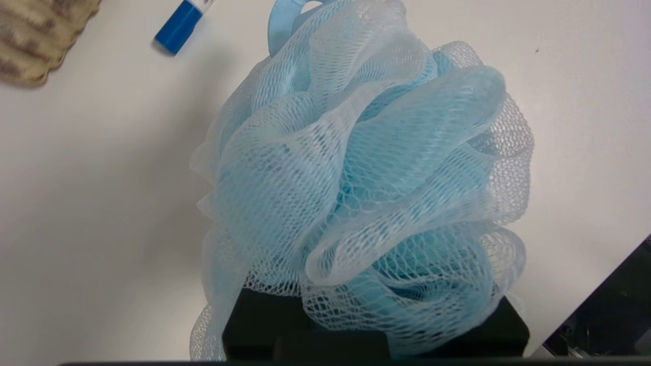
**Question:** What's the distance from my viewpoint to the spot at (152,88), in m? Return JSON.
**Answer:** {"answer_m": 0.282}

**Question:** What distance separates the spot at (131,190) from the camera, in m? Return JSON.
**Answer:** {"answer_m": 0.284}

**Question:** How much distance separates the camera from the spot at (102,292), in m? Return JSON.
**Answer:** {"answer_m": 0.289}

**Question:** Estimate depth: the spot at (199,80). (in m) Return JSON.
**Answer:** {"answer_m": 0.282}

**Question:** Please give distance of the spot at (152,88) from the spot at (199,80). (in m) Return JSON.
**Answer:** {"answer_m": 0.042}

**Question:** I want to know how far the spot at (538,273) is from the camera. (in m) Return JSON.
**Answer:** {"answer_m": 0.298}

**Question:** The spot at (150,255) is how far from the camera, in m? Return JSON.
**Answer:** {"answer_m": 0.288}

